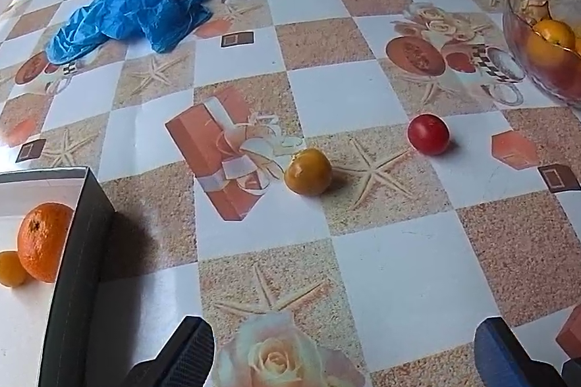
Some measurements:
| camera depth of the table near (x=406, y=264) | 185 millimetres. |
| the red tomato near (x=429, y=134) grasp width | 23 millimetres. |
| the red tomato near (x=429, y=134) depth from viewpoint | 211 millimetres. |
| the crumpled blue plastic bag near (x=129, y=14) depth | 265 millimetres. |
